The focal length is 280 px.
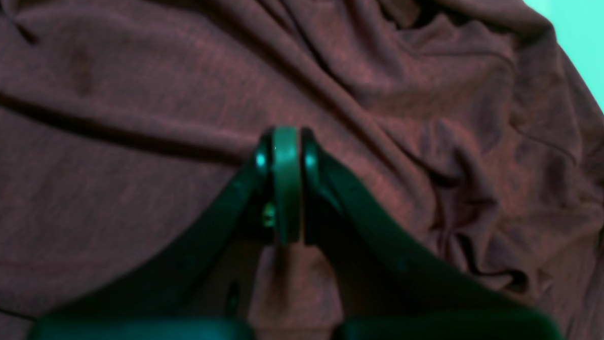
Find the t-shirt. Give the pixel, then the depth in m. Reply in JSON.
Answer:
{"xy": [124, 113], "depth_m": 0.114}

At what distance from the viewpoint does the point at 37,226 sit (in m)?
0.10

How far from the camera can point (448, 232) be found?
0.465 ft

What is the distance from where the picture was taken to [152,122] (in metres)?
0.12

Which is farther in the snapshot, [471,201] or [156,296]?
[471,201]

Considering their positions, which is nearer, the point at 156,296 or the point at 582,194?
the point at 156,296

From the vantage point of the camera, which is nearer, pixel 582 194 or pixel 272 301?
pixel 272 301

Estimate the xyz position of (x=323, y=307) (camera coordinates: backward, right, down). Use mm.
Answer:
(-122, 9, 60)

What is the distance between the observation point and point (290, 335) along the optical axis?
0.12 metres

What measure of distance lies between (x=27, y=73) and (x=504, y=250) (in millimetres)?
231

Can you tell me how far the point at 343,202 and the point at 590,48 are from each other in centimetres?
23.0

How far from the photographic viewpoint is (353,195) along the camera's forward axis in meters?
0.08

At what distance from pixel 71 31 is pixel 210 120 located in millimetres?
66

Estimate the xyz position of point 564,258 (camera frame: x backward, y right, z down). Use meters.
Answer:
(-0.155, 0.146, 0.049)

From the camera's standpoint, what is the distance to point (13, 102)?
0.10 meters

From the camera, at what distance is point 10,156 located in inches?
4.15

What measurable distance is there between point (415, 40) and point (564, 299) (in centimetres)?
16.3

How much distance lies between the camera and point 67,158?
0.11 meters
